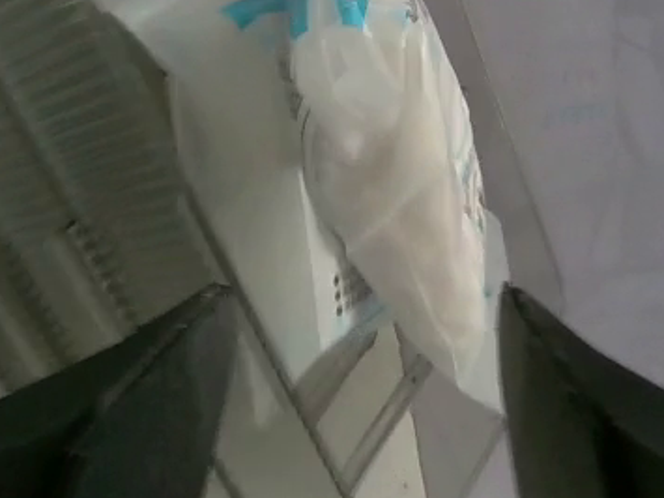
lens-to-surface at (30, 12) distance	19.6 cm
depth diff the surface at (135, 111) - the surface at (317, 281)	-4.3 cm
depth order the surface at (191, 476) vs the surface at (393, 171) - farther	The surface at (393, 171)
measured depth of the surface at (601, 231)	37.5 cm
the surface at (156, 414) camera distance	10.3 cm
